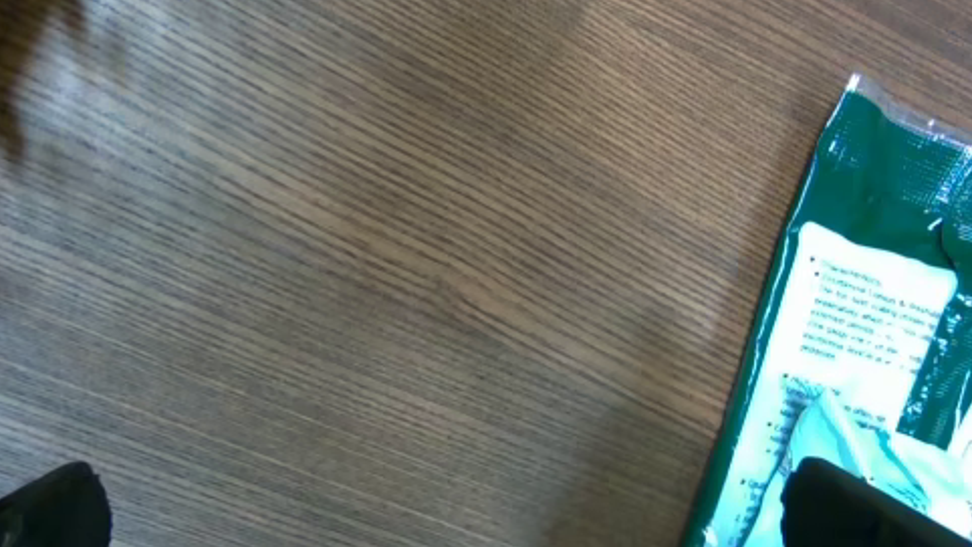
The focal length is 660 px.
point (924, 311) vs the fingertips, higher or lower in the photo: Higher.
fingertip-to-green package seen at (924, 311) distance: 7 inches.
